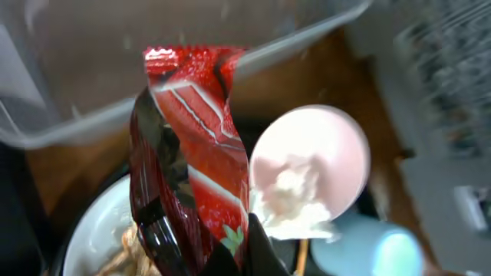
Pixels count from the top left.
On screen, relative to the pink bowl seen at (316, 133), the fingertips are lower.
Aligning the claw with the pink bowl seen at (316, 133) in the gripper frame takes 7.8 centimetres right and 4.3 centimetres down.
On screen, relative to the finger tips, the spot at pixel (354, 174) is higher.
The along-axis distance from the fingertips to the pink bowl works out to 17.9 centimetres.
